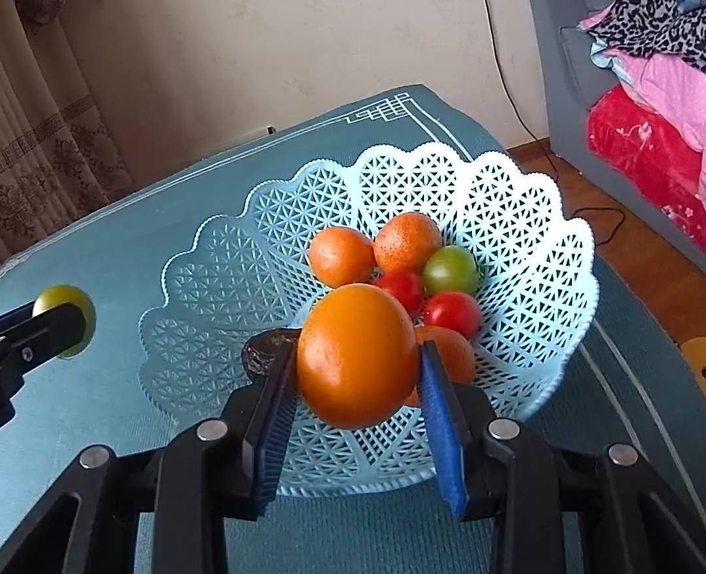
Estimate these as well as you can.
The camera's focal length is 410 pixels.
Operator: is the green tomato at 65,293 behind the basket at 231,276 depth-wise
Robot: No
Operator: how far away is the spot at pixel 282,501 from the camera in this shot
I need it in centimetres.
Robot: 16.5
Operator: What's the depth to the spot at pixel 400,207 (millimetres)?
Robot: 259
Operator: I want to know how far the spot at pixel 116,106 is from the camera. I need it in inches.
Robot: 48.2
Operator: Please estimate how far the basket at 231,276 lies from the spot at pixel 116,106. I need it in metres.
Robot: 1.440
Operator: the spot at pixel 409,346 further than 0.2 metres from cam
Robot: No
